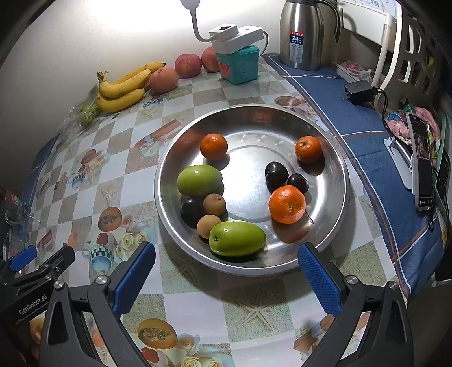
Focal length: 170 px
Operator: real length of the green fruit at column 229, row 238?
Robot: It measures roughly 0.056 metres.
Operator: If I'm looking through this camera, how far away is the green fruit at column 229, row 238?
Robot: The green fruit at column 229, row 238 sits about 0.152 metres away.
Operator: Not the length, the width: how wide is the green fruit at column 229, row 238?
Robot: Something like 0.034 metres.
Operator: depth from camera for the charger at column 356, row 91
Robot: Its depth is about 0.245 metres.
